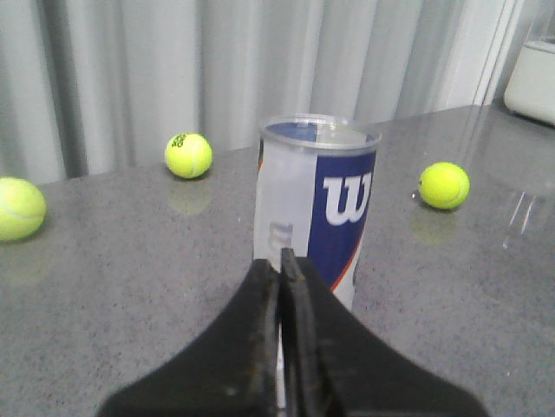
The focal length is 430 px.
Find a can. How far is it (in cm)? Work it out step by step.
Position in the image: (316, 209)
Edges: (256, 199), (365, 216)
Size in the image = sqrt((365 - 256)^2 + (216 - 199)^2) = 110 px
Physical size: about 6.8 cm
Depth = focal length * physical size / size in the image = 430 * 6.8 / 110 = 26.6 cm
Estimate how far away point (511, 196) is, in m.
0.658
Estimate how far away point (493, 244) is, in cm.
53.7
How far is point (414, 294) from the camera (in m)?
0.431
